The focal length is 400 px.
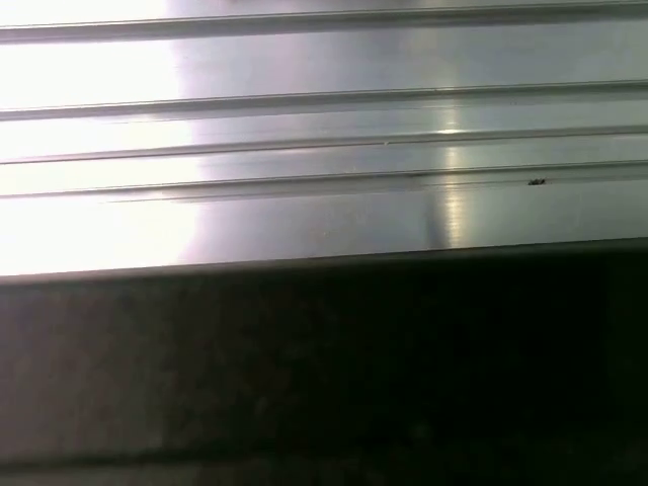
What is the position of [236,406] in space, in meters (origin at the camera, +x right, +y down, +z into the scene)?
(-0.027, 0.050, 0.126)

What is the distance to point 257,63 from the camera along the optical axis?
7.64 inches

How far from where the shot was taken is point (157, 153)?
199 mm

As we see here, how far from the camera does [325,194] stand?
205 mm

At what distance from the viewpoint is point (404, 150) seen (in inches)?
8.00

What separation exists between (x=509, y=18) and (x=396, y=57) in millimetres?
60

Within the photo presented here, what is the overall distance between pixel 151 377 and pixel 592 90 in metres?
0.239

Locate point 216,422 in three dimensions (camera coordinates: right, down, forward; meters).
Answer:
(-0.034, 0.056, 0.127)

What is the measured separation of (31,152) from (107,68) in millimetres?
55

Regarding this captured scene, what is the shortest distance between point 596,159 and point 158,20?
231 millimetres

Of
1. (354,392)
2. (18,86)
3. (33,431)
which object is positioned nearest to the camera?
(354,392)

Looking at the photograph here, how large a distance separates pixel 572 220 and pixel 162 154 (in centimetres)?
21.2

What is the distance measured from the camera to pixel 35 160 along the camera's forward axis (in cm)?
19.5

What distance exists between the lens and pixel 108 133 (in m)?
0.196

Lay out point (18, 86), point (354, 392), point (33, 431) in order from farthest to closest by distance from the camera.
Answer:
point (18, 86) → point (33, 431) → point (354, 392)

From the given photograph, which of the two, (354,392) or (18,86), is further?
(18,86)

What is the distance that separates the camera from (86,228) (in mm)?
201

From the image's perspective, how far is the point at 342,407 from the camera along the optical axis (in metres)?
0.126

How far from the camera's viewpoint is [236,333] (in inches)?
4.99

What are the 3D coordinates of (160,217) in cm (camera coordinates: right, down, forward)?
(-8.2, -1.5, 20.3)

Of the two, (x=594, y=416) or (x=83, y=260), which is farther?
(x=83, y=260)

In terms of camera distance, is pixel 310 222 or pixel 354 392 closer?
pixel 354 392

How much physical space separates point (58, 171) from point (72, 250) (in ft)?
0.130
